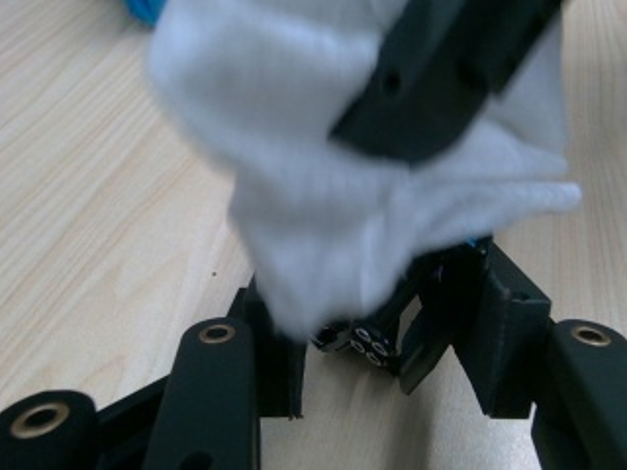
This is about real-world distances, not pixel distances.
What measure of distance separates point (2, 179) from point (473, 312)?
21.2 centimetres

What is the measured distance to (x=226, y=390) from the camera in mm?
56

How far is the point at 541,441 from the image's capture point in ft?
0.217

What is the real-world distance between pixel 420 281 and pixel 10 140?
0.725 ft

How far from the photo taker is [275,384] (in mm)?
74

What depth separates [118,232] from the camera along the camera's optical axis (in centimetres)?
17.3

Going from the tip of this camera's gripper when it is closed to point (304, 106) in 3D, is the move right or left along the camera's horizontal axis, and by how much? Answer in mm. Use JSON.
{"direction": "left", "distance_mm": 17}

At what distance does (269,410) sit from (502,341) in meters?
0.042

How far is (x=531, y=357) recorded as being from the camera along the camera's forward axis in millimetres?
71

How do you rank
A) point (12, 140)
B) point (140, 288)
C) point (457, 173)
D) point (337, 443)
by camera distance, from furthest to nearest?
1. point (12, 140)
2. point (140, 288)
3. point (337, 443)
4. point (457, 173)

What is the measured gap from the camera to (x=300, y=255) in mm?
62

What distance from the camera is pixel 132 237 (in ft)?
0.560

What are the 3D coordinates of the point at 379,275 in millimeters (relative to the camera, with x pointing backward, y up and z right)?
(-66, -6, 10)

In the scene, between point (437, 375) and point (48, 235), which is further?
point (48, 235)

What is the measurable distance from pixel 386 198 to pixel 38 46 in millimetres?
294

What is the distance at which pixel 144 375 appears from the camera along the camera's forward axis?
137 mm

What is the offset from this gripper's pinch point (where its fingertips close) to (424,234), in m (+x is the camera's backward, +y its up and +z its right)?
(0.041, 0.008, 0.002)

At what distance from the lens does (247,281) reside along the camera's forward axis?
153 mm

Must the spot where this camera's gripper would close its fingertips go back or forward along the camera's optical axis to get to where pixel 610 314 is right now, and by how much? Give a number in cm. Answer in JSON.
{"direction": "forward", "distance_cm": 1.8}

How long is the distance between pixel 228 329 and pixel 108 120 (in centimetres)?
18.8

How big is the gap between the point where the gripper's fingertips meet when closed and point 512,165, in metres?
0.043

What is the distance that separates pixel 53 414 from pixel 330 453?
8.1 cm

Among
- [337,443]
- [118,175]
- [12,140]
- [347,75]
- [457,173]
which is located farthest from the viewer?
[12,140]

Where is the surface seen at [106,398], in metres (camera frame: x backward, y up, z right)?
(-0.133, -0.050, -0.063)

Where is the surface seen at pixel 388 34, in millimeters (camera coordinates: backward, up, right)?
(-55, 26, 10)

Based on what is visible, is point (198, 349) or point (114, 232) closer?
point (198, 349)

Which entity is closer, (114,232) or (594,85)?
(114,232)
